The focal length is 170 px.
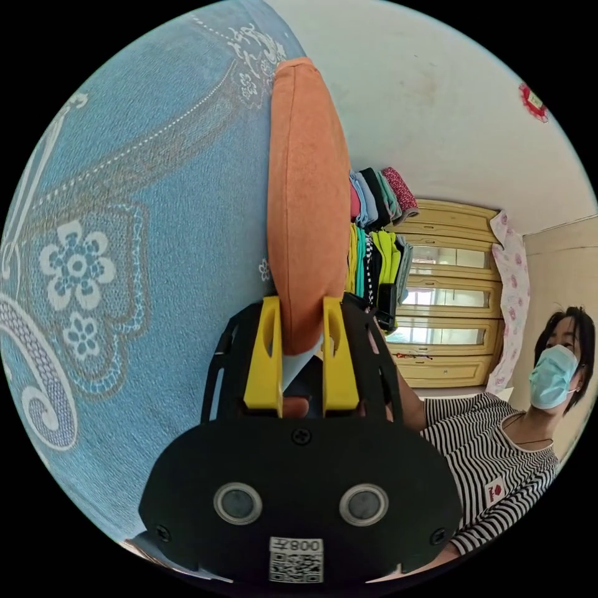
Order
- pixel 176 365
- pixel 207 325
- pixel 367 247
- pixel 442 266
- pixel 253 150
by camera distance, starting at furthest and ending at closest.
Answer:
pixel 442 266 → pixel 367 247 → pixel 253 150 → pixel 207 325 → pixel 176 365

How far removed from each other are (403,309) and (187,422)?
81.85 inches

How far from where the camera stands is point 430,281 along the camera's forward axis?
1.626m

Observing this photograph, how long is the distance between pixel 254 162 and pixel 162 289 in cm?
18.8

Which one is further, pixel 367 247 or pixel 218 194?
pixel 367 247

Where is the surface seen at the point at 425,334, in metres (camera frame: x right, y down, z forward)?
(1.434, 0.333, 1.727)

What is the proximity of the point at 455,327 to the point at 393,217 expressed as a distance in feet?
4.931

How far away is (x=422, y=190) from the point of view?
1.368 metres

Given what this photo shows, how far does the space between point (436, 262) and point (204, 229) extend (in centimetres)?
217.8

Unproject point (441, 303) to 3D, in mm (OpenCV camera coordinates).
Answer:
(1576, -21, 1620)

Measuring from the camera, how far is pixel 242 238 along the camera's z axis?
6.81 inches

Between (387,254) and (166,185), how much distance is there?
2.291 ft

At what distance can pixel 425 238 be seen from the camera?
1.546 meters

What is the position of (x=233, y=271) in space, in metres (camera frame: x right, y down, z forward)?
(-0.068, -0.034, 0.163)

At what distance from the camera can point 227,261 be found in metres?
0.156

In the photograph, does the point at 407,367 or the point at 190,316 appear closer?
the point at 190,316

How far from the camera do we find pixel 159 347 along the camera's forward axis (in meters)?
0.093

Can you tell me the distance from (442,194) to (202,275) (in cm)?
235.3

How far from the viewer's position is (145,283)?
0.282ft

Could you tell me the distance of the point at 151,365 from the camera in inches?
3.38

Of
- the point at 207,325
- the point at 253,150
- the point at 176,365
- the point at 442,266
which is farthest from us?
the point at 442,266

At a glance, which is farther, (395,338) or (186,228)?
(395,338)

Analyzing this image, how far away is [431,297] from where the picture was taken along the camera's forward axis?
65.04 inches
